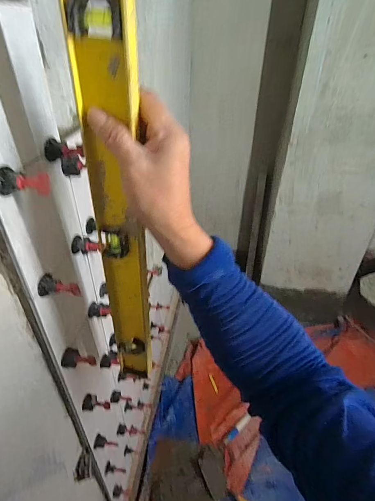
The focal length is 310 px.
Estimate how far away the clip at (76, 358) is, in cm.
50.0
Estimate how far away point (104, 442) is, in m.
0.671
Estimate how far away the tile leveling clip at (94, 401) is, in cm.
59.4
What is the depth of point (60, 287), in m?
0.402
